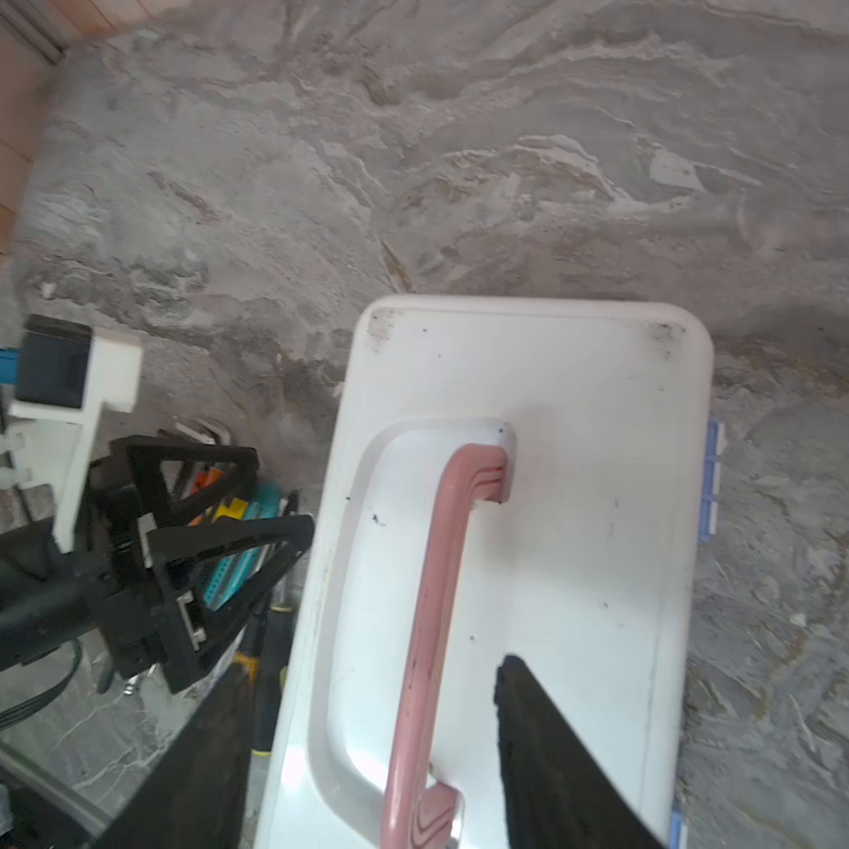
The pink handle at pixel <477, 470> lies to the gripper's right.
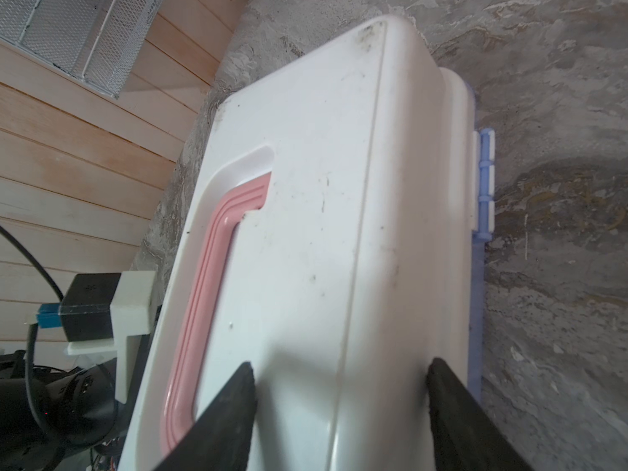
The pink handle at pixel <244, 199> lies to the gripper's left.
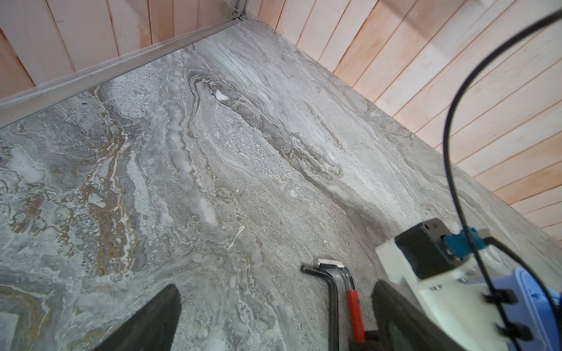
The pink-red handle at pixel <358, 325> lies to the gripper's right.
